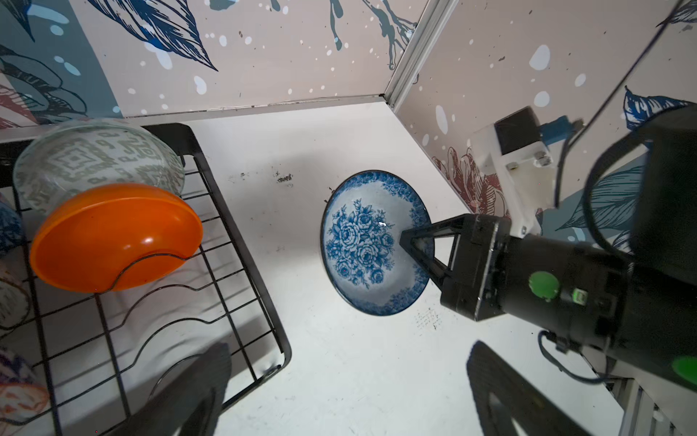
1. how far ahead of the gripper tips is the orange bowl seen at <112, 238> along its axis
12.3 centimetres
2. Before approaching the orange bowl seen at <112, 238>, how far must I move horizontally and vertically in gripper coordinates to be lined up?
Left 20.9 centimetres, down 3.0 centimetres
